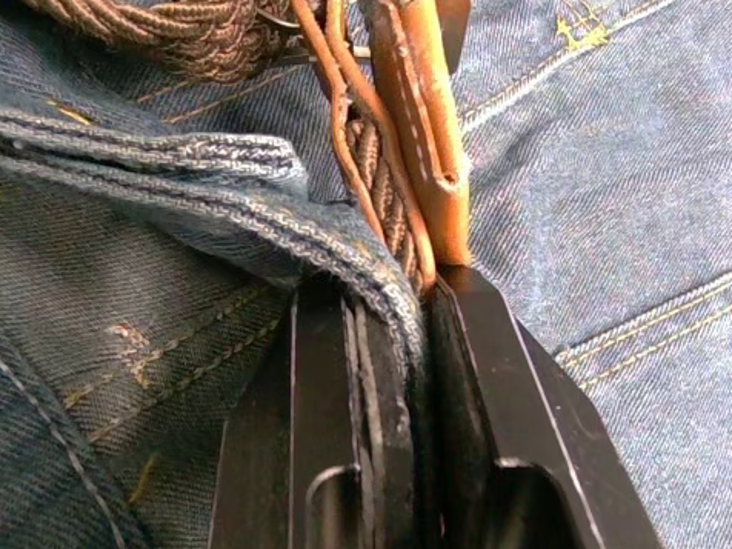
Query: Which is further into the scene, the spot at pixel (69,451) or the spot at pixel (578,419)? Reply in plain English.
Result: Comparing how far the spot at pixel (69,451) and the spot at pixel (578,419) are from the camera, the farther is the spot at pixel (69,451).
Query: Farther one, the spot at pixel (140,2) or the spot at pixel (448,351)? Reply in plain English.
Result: From the camera's viewpoint, the farther of the spot at pixel (140,2) and the spot at pixel (448,351) is the spot at pixel (140,2).
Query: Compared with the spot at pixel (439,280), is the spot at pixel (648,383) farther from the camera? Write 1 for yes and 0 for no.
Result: 1
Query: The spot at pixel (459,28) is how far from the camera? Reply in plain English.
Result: The z-distance from the camera to the spot at pixel (459,28) is 9.6 cm.
